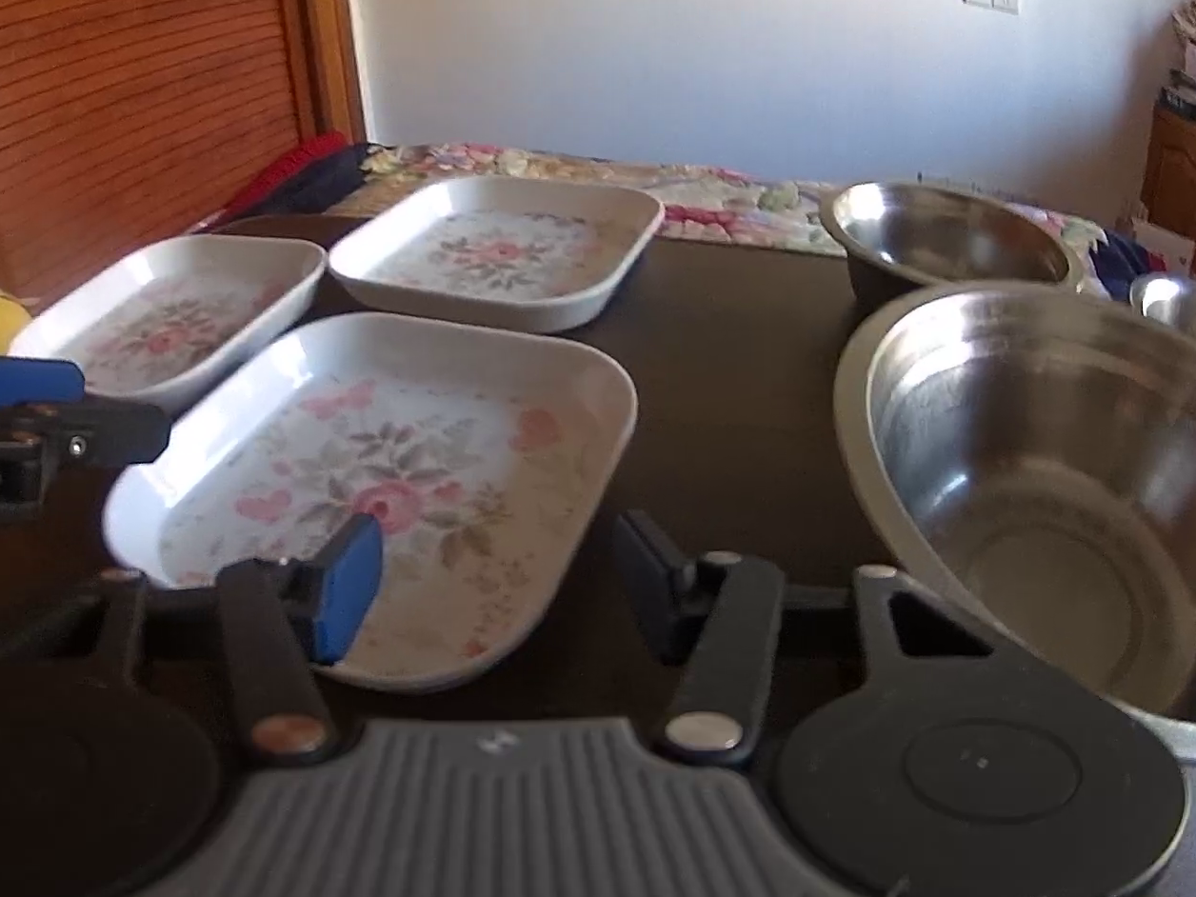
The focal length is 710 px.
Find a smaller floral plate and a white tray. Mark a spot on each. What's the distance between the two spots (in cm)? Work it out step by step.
Smaller floral plate: pixel (182, 310), depth ≈ 35.2 cm
White tray: pixel (484, 250), depth ≈ 37.8 cm
Gap in the image plane ≈ 16.5 cm
Depth gap = 37.8 − 35.2 = 2.6 cm
Distance = √(gap in the image plane² + depth gap²) = √(16.5² + 2.6²) = 16.7 cm
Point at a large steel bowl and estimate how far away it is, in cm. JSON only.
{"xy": [1055, 457], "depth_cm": 18.9}
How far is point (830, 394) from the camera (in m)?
0.252
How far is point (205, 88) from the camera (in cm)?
99.5
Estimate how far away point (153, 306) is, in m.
0.361
